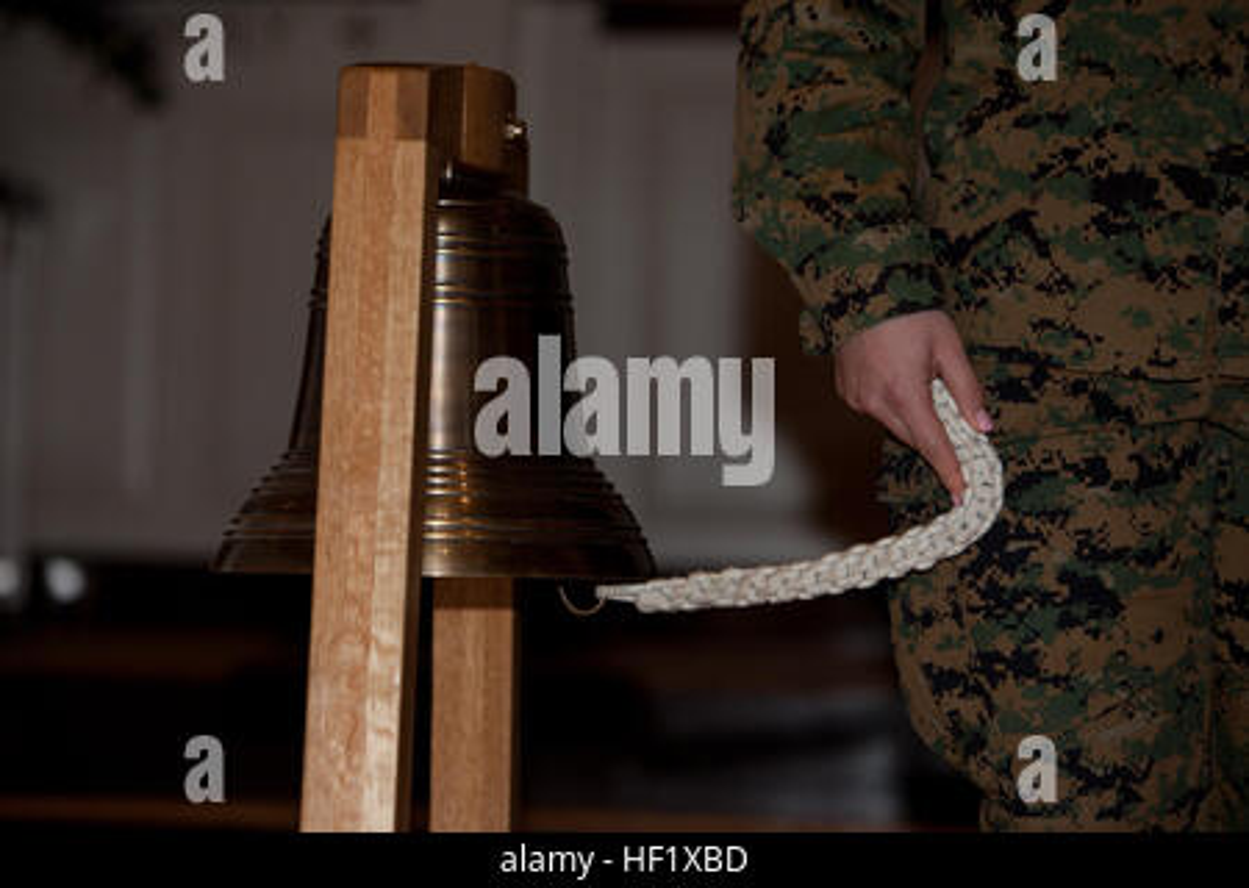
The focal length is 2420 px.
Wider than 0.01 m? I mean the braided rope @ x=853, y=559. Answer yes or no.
Yes.

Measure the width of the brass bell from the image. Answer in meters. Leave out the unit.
0.23

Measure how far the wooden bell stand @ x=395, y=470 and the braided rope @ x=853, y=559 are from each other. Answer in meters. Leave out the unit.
0.28

